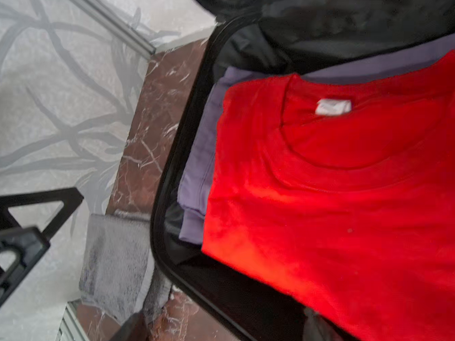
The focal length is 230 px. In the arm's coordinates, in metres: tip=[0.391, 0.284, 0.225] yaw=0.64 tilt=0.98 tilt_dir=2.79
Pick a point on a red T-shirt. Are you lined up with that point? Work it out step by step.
Red T-shirt: at (364, 207)
Going straight down, the gripper lands at: (315, 295)
Gap right in the image: about 0.045 m
Gap up in the image: about 0.067 m
Image right, in the arm's axes = (cos(yaw), sin(yaw)) = (cos(0.64), sin(0.64)) = (0.802, 0.597)
Image up, in the arm's axes = (-sin(yaw), cos(yaw)) = (-0.597, 0.802)
Move = gap right * image right + gap up * image up = 0.045 * (0.802, 0.597) + 0.067 * (-0.597, 0.802) = (-0.004, 0.081) m
Goal = tip + move = (0.391, 0.284) + (-0.004, 0.081) = (0.387, 0.365) m
Distance to move = sqrt((-0.004)^2 + 0.081^2) = 0.081 m
Lined up (within 0.02 m)? 0.081 >= 0.02, so no
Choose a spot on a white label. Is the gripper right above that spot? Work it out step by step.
White label: at (330, 107)
Going straight down, the gripper lands at: (315, 295)
Gap right in the image: about 0.033 m
Gap up in the image: about 0.158 m
Image right, in the arm's axes = (cos(yaw), sin(yaw)) = (cos(0.64), sin(0.64)) = (0.802, 0.597)
Image up, in the arm's axes = (-sin(yaw), cos(yaw)) = (-0.597, 0.802)
Move = gap right * image right + gap up * image up = 0.033 * (0.802, 0.597) + 0.158 * (-0.597, 0.802) = (-0.068, 0.146) m
Goal = tip + move = (0.391, 0.284) + (-0.068, 0.146) = (0.323, 0.430) m
Distance to move = sqrt((-0.068)^2 + 0.146^2) = 0.161 m
Lined up (within 0.02 m)? 0.161 >= 0.02, so no
